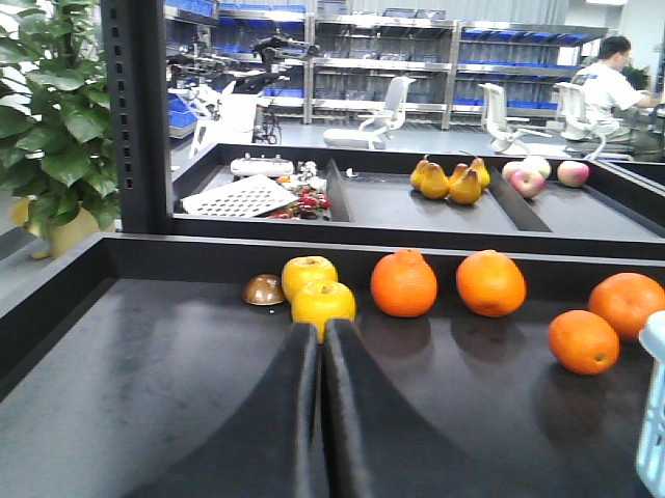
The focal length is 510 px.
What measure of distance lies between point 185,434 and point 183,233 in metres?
0.469

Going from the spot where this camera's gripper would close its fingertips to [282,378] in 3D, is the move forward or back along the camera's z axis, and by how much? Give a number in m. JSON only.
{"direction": "back", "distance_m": 0.032}

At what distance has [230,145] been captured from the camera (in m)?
1.537

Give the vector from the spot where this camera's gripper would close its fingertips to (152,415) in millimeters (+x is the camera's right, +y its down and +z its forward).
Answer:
(-171, 162, 403)

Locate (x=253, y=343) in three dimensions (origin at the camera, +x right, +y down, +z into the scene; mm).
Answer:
(-87, 151, 658)

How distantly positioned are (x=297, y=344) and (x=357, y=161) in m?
1.478

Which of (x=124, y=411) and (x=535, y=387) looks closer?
(x=124, y=411)

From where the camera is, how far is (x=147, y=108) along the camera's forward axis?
2.645 feet

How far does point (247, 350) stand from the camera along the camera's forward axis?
2.114ft

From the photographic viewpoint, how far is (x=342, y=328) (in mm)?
111

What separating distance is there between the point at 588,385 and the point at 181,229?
665mm

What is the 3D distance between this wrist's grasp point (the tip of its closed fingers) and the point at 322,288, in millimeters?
551

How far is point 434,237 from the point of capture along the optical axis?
0.905 m

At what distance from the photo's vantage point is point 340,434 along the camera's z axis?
0.253ft

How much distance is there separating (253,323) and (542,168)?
3.664ft

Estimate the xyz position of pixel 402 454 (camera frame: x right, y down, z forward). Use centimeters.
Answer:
(1.1, 3.0, 6.7)

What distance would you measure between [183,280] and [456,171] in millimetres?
812

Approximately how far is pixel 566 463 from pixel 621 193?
1.093 metres

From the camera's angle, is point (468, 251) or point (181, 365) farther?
point (468, 251)

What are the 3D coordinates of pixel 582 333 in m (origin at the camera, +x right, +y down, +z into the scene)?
(0.313, 0.129, 0.620)

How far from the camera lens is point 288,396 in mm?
83

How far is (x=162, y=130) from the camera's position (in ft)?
2.710

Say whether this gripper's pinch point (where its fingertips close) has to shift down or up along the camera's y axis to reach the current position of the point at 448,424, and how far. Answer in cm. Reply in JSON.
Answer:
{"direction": "down", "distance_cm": 17.6}

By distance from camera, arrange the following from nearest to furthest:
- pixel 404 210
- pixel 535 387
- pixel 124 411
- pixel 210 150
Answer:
pixel 124 411 → pixel 535 387 → pixel 404 210 → pixel 210 150

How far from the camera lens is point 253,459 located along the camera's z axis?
0.065 metres

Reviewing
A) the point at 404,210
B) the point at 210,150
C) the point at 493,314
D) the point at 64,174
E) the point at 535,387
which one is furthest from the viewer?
the point at 64,174

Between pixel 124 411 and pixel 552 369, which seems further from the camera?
pixel 552 369
